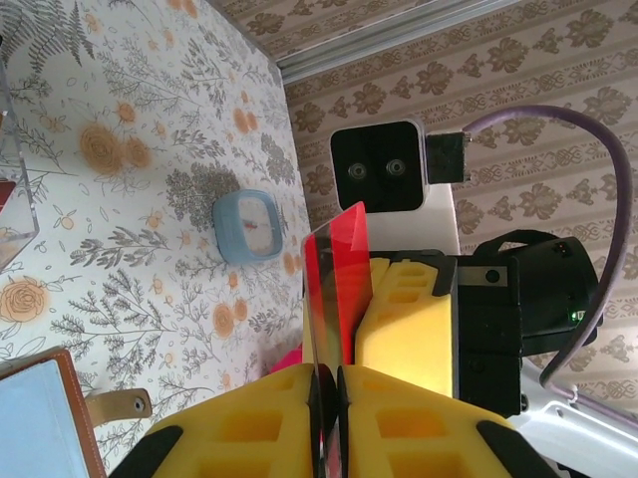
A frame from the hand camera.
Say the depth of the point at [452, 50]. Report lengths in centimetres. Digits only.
75.7
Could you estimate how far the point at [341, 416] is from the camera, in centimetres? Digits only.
6.8
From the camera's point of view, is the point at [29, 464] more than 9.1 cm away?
yes
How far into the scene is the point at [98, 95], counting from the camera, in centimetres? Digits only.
34.0
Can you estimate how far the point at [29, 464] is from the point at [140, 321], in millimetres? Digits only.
126
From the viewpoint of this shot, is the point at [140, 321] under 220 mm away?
no
